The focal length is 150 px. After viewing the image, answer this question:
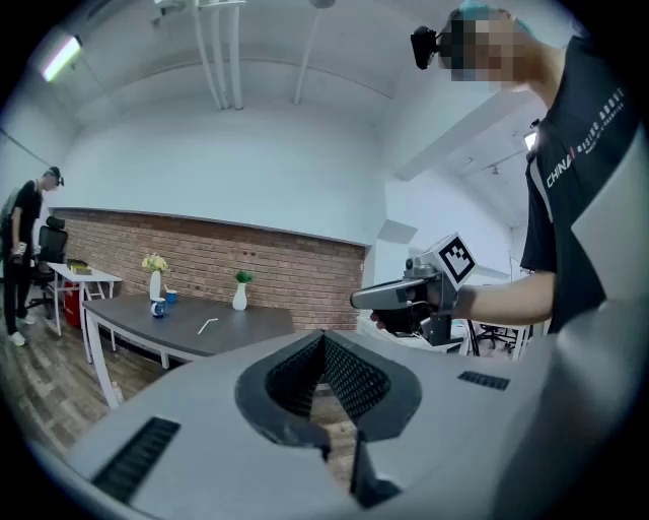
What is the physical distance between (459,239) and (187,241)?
1.67 m

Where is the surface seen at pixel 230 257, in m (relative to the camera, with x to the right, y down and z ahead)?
(-0.778, -0.003, 1.197)

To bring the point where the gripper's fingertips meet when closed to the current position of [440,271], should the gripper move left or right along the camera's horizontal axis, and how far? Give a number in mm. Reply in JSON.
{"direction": "right", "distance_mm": 151}

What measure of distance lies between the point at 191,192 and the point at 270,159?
75.6 centimetres

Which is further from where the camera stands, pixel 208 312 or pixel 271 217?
pixel 271 217

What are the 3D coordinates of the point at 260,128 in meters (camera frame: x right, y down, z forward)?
(-0.630, -1.317, 1.225)

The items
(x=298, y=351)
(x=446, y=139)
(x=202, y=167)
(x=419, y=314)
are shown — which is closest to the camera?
(x=298, y=351)

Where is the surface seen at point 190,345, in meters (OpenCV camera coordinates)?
(-0.494, 0.330, 0.422)

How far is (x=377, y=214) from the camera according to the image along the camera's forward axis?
53.40 inches

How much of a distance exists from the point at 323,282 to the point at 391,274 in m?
0.64

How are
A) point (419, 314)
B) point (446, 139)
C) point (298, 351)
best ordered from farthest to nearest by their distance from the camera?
point (446, 139) > point (419, 314) > point (298, 351)

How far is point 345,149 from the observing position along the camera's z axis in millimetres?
1448

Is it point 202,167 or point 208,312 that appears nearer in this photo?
point 208,312

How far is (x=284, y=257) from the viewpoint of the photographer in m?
1.32

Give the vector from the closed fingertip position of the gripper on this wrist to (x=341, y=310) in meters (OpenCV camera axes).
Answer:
(0.174, 0.446, 1.298)

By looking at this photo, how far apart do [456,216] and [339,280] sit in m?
2.08

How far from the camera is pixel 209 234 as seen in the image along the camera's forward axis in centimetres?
115.9

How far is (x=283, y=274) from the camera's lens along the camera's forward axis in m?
1.30

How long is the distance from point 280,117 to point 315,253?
154.9 cm

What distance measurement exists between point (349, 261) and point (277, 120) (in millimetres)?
1694

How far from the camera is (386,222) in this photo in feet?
4.11

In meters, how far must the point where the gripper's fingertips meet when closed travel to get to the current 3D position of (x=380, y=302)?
0.11

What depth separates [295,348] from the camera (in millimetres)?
82

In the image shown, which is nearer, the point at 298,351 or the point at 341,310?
the point at 298,351

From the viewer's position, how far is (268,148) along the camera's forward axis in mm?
1227

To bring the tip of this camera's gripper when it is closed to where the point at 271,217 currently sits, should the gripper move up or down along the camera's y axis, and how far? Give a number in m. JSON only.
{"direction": "up", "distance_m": 0.376}

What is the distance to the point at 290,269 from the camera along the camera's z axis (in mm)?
1324
